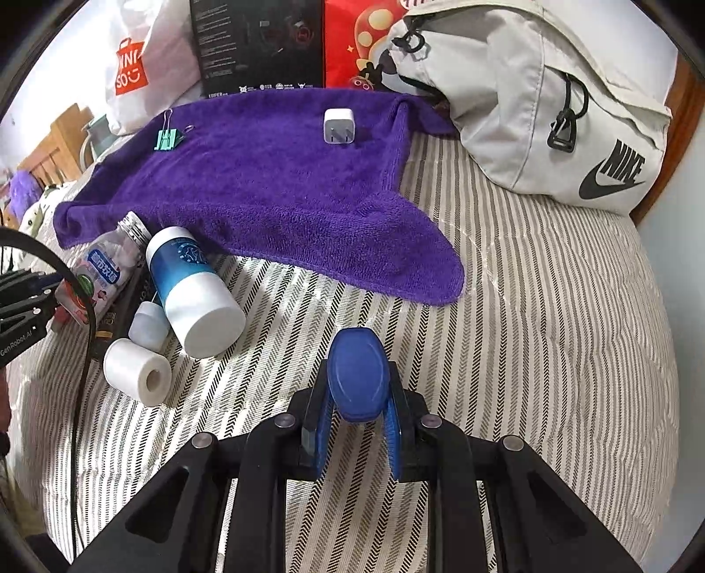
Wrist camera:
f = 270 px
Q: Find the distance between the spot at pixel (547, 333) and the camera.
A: 5.5 in
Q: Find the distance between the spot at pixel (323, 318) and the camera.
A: 5.5 in
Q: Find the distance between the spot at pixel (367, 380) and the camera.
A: 3.6 in
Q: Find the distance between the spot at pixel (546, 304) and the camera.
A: 5.8 in
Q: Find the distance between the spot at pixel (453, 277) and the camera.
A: 5.6 in
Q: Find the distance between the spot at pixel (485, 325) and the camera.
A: 5.5 in
